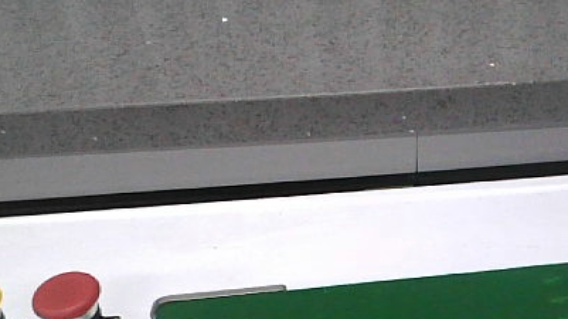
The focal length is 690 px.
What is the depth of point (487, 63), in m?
0.57
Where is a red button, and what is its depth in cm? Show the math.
Location: (63, 298)
Edge pixels: (34, 297), (98, 297)
Span in pixels = 98 - 34 = 64 px
Physical span: about 3.7 cm
Depth = focal length * physical span / span in pixels = 690 * 3.7 / 64 = 39.9 cm
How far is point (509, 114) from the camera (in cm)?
56.2
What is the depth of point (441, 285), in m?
0.42
